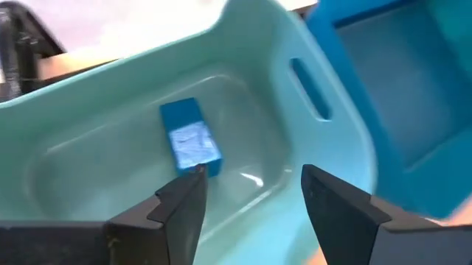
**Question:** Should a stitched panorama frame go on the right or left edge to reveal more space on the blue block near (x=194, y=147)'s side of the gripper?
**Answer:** left

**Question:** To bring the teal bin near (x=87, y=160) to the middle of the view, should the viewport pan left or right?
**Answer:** left

